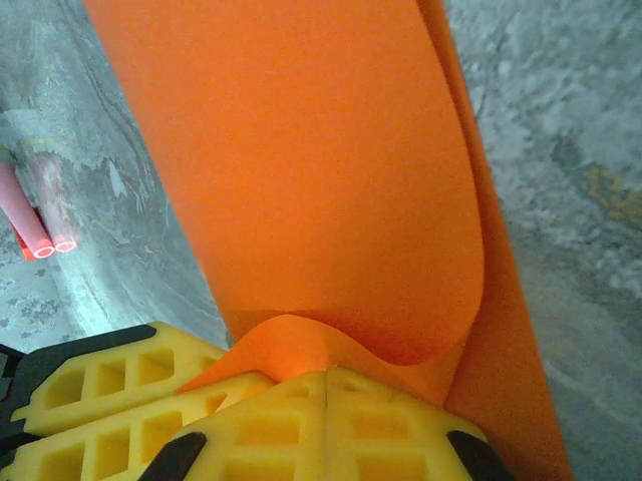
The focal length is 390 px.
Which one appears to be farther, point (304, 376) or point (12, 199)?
point (12, 199)

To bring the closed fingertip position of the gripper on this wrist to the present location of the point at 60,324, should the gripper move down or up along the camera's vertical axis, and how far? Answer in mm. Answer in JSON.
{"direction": "down", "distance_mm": 100}

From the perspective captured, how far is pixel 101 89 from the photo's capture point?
16.1 centimetres

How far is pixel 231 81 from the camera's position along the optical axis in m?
0.088

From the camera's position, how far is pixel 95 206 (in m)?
0.235

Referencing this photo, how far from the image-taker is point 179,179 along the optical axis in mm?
126

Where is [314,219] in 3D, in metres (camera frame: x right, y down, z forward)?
(-0.002, -0.004, 0.081)

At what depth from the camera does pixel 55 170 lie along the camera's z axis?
30.3 centimetres

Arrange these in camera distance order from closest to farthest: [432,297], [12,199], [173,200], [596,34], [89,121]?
[596,34] → [432,297] → [173,200] → [89,121] → [12,199]

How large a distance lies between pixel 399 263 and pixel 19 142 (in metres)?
0.512

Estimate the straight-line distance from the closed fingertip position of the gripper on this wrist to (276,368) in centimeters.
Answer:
2.0

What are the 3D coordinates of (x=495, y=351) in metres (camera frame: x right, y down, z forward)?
(0.026, 0.017, 0.058)

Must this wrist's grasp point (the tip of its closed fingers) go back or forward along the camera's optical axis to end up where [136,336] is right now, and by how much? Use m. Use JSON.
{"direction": "forward", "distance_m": 0.028}

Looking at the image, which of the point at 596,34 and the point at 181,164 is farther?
the point at 181,164

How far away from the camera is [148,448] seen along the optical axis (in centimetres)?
9.7

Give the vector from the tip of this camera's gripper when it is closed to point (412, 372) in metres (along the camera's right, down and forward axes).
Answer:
(0.016, -0.011, -0.021)

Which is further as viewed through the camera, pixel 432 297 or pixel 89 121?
pixel 89 121

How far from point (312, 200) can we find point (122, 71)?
3.90 inches

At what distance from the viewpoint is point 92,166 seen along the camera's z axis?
212 mm

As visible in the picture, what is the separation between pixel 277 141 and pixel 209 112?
2.8 centimetres

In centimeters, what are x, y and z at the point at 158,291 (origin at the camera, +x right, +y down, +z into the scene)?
(-7.8, 2.4, 18.7)

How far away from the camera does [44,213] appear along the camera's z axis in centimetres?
45.0

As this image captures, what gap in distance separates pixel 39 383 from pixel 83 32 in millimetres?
135

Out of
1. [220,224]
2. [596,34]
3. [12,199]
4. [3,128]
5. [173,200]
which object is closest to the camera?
[596,34]

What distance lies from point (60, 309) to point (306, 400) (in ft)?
2.306

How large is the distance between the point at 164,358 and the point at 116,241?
0.127 metres

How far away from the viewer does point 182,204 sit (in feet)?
0.427
